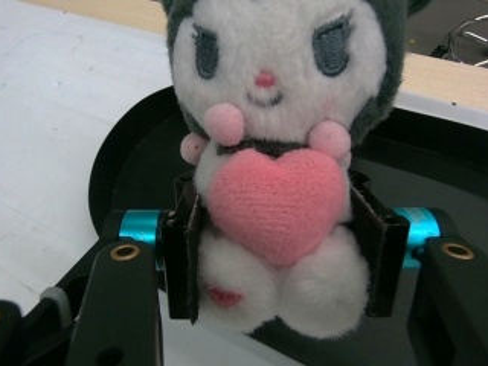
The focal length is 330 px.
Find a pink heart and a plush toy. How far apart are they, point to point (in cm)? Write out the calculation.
Pink heart: at (278, 200), depth ≈ 7.3 cm
Plush toy: at (287, 64), depth ≈ 7.3 cm
Difference across the image ≈ 3.0 cm
Depth difference = 7.3 − 7.3 = 0.0 cm
Straight-line distance = √(difference across the image² + depth difference²) = √(3.0² + 0.0²) = 3.0 cm
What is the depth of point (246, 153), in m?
0.077
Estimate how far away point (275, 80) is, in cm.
7.4
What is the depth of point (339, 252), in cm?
7.8
